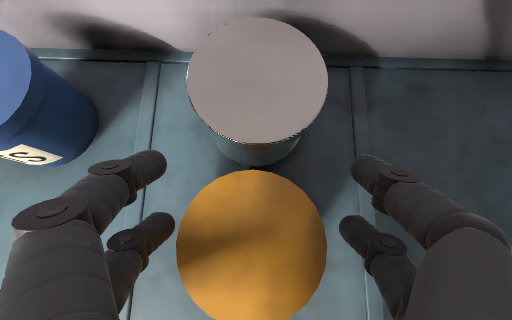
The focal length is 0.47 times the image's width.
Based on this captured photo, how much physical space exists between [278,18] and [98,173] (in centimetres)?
14.5

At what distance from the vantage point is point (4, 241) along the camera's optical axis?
0.557 feet

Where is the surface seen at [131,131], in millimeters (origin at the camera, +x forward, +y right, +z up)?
(189, -94, 22)

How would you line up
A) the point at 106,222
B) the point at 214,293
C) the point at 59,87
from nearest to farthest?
the point at 106,222 → the point at 214,293 → the point at 59,87

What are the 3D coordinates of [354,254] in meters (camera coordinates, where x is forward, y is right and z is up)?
(0.170, 0.067, -0.065)

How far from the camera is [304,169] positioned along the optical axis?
0.184m

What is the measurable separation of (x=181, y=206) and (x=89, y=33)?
0.480 ft

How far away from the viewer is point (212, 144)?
0.614 ft

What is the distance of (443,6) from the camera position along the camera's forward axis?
0.513 ft

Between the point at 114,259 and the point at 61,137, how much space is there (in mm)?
103

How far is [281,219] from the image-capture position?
11.5cm

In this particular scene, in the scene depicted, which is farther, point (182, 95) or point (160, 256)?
point (182, 95)

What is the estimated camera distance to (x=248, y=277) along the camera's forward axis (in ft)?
0.357

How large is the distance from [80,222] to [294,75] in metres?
0.111

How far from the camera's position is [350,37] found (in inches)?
7.26

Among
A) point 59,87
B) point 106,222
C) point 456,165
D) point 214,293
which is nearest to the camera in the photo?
point 106,222

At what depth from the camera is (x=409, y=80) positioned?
201mm

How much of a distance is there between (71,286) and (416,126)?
22.1cm

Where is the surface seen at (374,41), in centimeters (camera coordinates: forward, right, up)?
(18.8, 8.9, 8.9)

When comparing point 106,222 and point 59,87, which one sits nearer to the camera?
point 106,222

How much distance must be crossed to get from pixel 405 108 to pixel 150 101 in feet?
0.652

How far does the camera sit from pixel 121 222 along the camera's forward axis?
174mm

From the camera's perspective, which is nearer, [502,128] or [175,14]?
[175,14]
